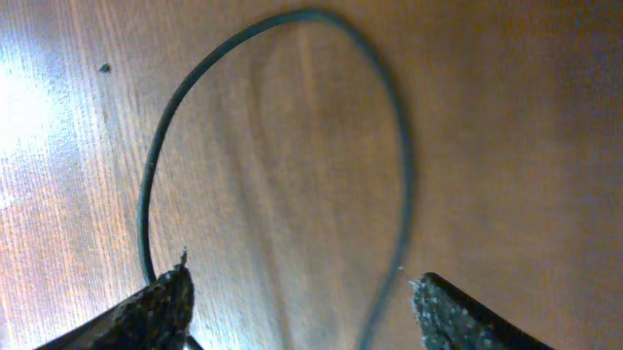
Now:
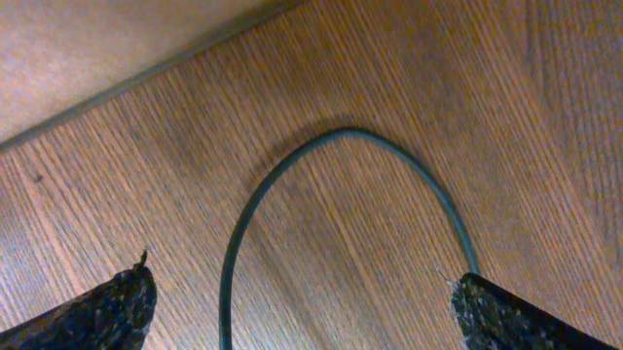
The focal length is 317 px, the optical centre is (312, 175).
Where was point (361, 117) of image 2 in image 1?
out of view
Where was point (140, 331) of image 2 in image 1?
on the gripper
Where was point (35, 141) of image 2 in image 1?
out of view
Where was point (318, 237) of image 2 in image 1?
[279, 26]
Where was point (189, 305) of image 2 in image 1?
[155, 57]
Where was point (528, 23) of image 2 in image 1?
out of view
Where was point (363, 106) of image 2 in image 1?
out of view
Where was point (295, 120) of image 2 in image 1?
out of view
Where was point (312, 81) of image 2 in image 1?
out of view
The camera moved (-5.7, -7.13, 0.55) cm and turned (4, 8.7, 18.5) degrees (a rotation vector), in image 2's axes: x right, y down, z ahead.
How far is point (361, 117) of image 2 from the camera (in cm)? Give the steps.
Match in image 1: out of view, so can't triangulate
Estimated depth ≈ 13.1 cm
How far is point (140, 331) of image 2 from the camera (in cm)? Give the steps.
Match in image 1: it moves with the camera, so can't triangulate
Estimated depth ≈ 8.7 cm
